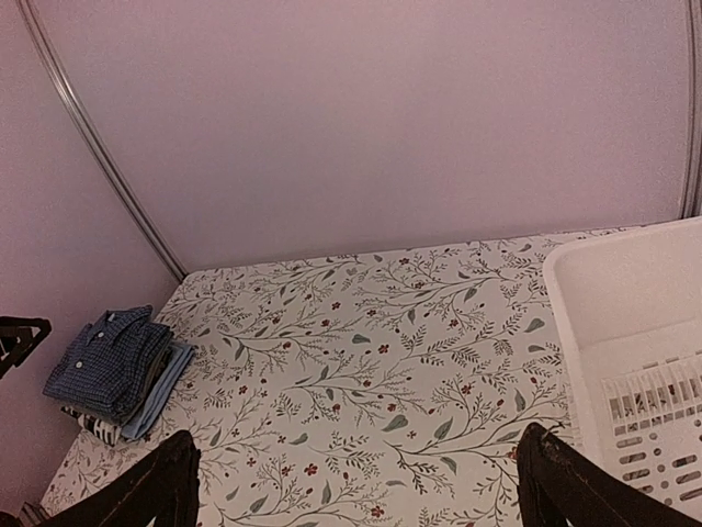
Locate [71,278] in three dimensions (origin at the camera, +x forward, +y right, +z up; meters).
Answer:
(0.679, -0.636, -0.039)

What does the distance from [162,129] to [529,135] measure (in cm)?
69.3

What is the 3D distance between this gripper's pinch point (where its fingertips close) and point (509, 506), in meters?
0.326

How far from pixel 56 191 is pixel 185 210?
1.063 feet

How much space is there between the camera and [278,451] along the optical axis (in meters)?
0.447

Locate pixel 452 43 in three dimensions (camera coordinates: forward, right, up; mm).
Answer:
(454, 139, 306)

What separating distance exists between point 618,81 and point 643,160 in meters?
0.141

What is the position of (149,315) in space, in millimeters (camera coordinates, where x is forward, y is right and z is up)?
(642, -392, -105)

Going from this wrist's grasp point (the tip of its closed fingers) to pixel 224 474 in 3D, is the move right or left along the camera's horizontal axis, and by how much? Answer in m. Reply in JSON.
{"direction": "left", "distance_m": 0.180}

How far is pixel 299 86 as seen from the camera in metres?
0.557

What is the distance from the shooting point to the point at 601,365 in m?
0.354

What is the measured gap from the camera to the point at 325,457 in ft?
1.386

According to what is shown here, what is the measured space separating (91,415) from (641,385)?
81.1cm

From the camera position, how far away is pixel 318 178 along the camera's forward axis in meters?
0.668

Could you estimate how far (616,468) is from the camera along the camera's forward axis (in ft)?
0.869

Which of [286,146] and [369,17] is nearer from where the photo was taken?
[369,17]

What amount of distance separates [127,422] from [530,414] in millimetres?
615

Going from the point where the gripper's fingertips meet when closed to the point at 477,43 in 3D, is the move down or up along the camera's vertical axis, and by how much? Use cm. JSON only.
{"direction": "up", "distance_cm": 35.6}

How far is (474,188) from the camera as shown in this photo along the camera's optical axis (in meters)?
0.596

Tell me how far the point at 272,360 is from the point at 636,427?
525 mm

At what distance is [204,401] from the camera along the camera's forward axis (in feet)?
1.853

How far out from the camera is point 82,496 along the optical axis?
454 millimetres

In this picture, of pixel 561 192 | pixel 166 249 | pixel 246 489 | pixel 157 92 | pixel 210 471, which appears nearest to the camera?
pixel 246 489

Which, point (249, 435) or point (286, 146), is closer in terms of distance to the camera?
point (249, 435)

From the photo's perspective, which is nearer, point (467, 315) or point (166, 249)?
point (467, 315)

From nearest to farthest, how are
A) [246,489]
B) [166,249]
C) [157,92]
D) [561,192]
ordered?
[246,489]
[561,192]
[157,92]
[166,249]

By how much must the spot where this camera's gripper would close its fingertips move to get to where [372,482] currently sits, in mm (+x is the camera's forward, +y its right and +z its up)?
(283, 20, -201)
